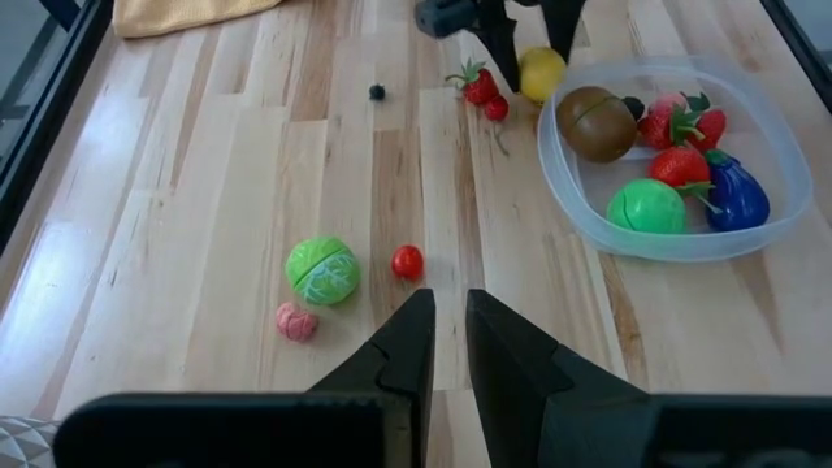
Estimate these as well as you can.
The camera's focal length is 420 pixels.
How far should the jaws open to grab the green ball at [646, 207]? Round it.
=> About 5 centimeters
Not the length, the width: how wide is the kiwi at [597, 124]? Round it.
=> About 6 centimeters
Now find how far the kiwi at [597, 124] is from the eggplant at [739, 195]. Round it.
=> About 11 centimeters
